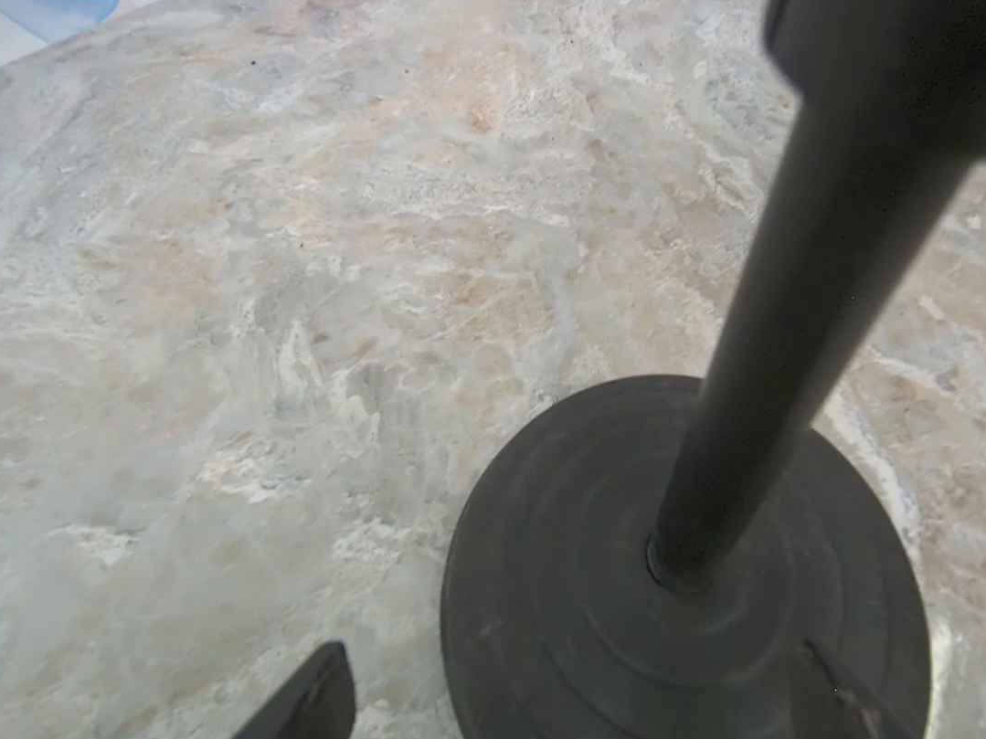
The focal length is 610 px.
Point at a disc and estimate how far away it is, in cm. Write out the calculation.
Position in the image: (616, 685)
Opposite edges: (441, 615), (924, 615)
Span in the image = 924 − 441 = 483 px
Actual span ≈ 10.8 cm
Distance from the camera = focal length × actual span / span in the image = 610 × 10.8 / 483 = 13.6 cm
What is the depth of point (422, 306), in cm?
22.0
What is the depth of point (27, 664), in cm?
14.9
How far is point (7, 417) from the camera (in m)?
0.196
